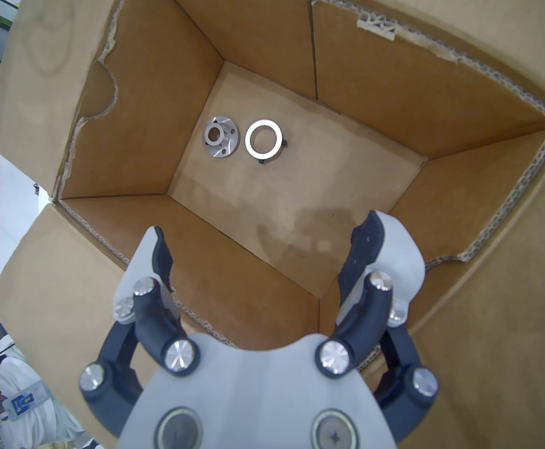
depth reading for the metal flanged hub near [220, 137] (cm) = 27.2
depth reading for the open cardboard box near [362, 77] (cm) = 15.6
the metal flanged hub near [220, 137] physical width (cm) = 4.9
